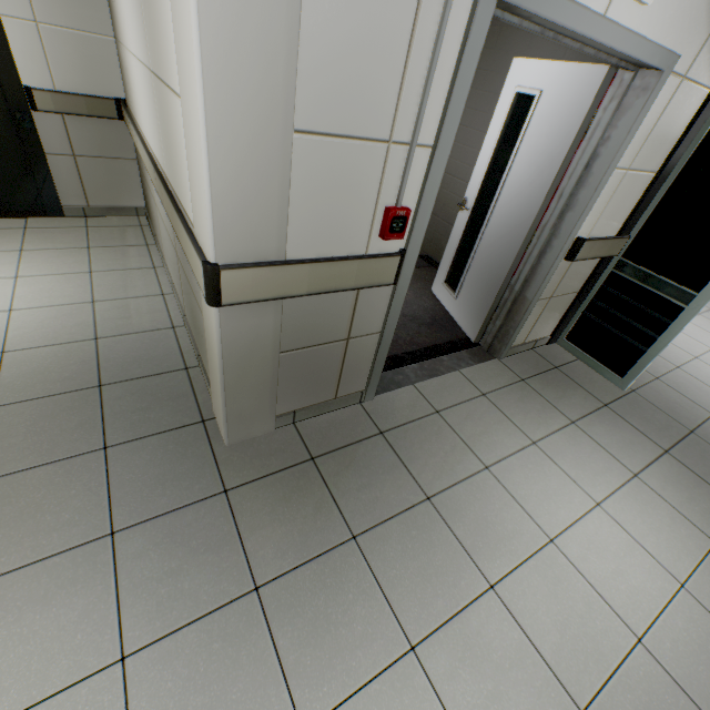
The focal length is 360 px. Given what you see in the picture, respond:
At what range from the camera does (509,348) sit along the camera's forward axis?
3236 millimetres

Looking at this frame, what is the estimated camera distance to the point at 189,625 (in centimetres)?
142

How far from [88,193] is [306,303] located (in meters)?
3.68

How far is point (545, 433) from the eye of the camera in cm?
262

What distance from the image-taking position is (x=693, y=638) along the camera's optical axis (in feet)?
5.65

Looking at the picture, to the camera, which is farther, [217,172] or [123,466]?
[123,466]

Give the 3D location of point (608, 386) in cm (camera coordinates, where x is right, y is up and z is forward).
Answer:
(231, -29, 324)

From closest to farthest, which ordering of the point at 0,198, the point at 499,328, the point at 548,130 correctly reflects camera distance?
the point at 548,130, the point at 499,328, the point at 0,198

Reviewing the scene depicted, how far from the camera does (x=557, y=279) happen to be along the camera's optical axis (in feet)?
9.46

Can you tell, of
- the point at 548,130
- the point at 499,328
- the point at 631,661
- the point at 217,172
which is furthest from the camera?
the point at 499,328

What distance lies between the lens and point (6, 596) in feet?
4.55

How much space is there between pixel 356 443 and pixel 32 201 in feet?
14.1

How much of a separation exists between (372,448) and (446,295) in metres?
2.14

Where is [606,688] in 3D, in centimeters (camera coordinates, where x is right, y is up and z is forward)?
(107, -142, 151)

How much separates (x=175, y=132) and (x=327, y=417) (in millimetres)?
1724

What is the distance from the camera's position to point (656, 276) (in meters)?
2.87

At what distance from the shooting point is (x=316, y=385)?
2180 mm

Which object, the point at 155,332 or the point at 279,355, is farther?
the point at 155,332

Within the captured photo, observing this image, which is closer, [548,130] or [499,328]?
[548,130]

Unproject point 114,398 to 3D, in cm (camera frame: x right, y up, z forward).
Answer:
(-147, -27, 218)

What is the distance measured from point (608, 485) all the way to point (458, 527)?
1.19 m

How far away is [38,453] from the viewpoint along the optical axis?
1837mm

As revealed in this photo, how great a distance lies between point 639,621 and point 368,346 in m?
1.94
